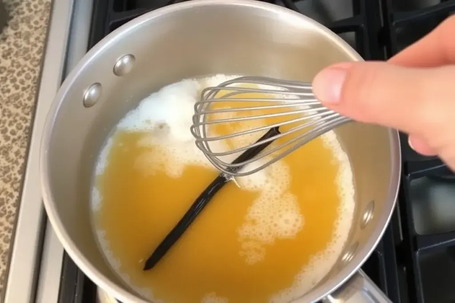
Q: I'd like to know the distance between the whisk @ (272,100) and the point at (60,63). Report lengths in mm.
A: 117 mm.
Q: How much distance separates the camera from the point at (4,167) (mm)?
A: 394 mm.
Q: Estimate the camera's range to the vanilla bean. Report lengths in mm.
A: 432 mm.
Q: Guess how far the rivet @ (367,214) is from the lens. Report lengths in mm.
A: 406 mm.
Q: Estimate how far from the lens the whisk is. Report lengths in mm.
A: 386 mm.
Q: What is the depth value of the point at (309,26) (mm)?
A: 413 mm.
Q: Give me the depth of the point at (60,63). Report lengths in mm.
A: 413 mm.
